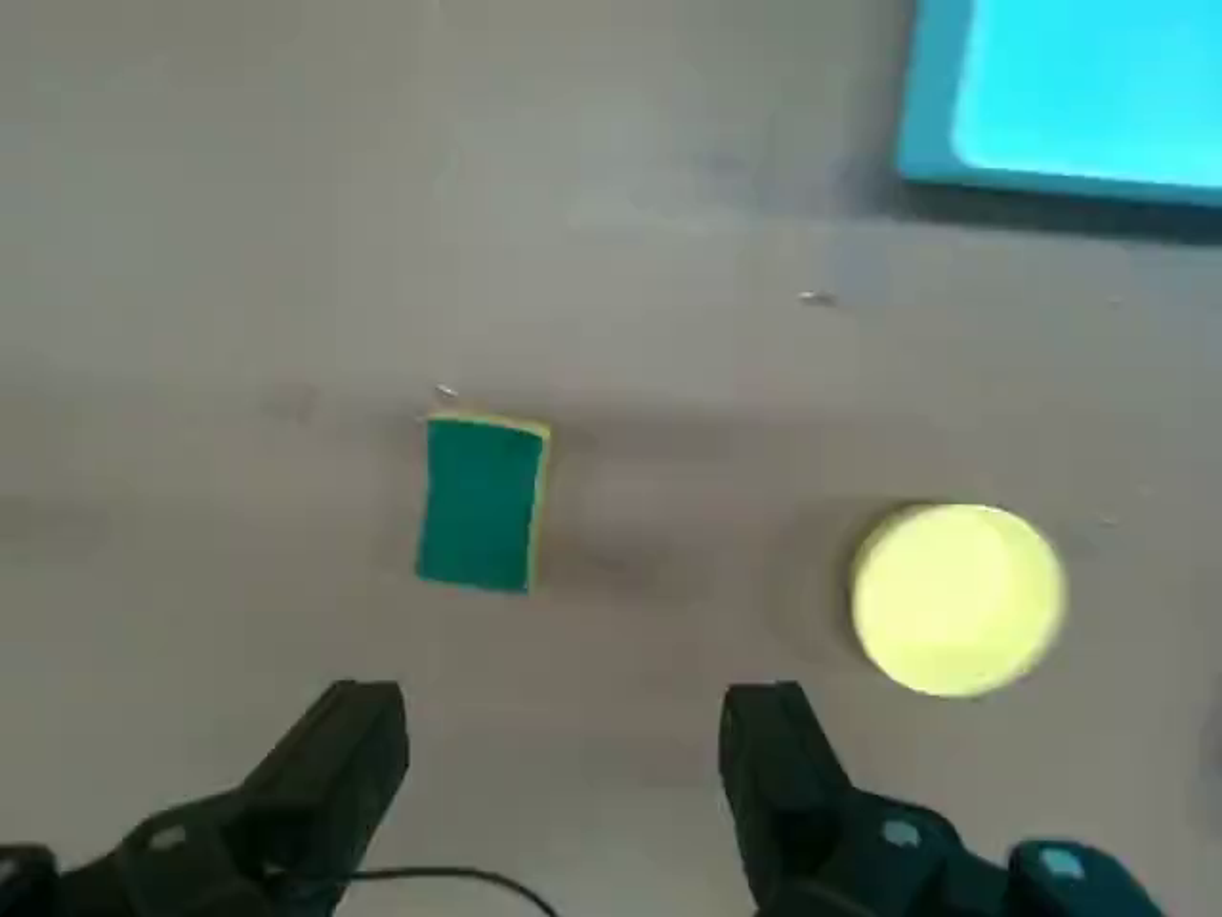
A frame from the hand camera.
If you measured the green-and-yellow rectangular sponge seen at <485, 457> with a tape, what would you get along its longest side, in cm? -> Around 10.2 centimetres.
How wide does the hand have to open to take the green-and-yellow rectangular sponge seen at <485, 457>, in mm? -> Around 66 millimetres.
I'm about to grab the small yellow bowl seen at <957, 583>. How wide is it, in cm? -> Around 12.5 centimetres.
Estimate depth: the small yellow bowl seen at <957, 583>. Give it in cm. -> Around 45.2 centimetres.
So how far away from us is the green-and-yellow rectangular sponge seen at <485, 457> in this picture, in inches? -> Around 16.7 inches.
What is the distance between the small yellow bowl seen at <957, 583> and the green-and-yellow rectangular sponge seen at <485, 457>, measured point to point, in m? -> Around 0.296 metres.
